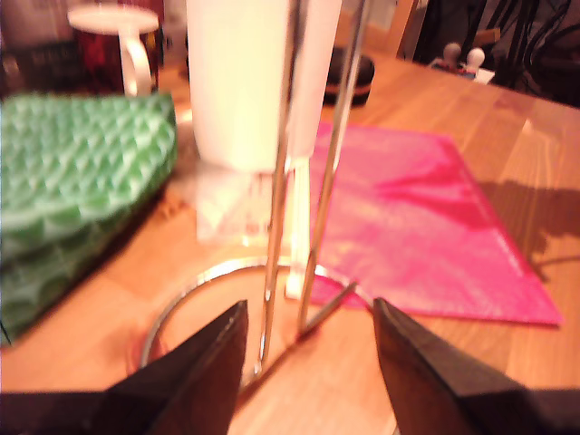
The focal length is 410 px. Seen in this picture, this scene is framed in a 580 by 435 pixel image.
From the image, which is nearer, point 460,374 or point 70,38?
point 460,374

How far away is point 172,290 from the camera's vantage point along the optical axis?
0.791 feet

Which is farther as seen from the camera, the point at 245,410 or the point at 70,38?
the point at 70,38

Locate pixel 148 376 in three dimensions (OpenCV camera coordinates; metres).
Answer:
(-0.031, 0.032, 0.086)

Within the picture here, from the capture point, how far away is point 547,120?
0.547 m

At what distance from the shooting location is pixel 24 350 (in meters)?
0.200

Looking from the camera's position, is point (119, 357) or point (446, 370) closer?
point (446, 370)

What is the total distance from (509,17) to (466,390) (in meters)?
2.998

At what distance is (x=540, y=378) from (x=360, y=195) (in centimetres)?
18.0

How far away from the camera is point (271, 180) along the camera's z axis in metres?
0.350

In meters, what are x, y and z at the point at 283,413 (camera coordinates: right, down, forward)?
(-0.006, 0.088, 0.190)

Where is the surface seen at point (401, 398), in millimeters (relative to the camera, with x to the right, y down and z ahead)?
(27, 45, 106)

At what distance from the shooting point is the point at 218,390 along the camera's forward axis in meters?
0.102

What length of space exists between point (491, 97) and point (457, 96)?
57mm

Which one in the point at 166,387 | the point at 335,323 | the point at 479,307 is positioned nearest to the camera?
the point at 166,387

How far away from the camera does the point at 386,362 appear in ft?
0.384

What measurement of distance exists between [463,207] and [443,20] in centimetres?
228.3

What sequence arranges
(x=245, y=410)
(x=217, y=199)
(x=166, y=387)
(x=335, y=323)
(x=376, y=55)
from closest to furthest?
(x=166, y=387), (x=245, y=410), (x=335, y=323), (x=217, y=199), (x=376, y=55)

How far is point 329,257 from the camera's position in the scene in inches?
10.96

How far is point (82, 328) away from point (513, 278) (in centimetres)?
26.9

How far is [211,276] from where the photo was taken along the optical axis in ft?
0.829

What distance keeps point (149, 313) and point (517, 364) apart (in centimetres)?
20.6

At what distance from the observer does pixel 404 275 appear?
27.3 centimetres
